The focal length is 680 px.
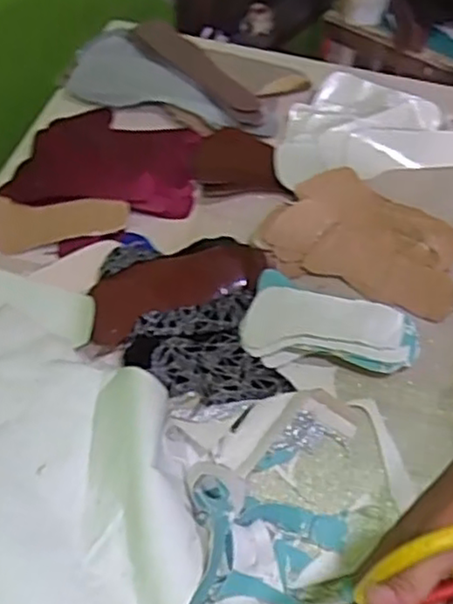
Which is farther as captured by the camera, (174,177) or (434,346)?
(174,177)

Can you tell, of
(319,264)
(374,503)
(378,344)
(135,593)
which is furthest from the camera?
(319,264)

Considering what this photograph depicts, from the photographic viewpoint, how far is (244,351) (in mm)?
698

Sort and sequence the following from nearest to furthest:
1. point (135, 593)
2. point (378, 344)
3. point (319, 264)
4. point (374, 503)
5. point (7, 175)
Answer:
point (135, 593), point (374, 503), point (378, 344), point (319, 264), point (7, 175)

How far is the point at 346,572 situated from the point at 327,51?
3.311 ft

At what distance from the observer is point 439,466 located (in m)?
0.649

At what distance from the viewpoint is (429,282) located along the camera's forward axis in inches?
29.65

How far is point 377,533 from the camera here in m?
0.612

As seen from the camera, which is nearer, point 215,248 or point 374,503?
point 374,503

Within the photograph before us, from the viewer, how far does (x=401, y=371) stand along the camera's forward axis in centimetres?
69.3

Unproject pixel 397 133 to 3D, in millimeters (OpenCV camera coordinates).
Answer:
(217, -214, 860)

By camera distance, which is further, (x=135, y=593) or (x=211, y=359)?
(x=211, y=359)

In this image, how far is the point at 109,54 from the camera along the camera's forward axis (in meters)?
0.924

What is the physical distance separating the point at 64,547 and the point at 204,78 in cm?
61.2

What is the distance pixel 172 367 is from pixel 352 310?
0.196 meters

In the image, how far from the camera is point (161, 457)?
60.7 centimetres

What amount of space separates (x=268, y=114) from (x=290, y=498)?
0.506 m

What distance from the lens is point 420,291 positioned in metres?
0.755

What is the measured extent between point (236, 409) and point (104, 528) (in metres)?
0.164

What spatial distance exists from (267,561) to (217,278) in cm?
30.2

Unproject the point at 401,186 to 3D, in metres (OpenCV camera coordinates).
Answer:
(0.216, -0.143, 0.838)

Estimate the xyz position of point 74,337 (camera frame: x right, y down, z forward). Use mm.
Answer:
(-154, 36, 692)

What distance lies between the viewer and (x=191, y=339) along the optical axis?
70.1 cm
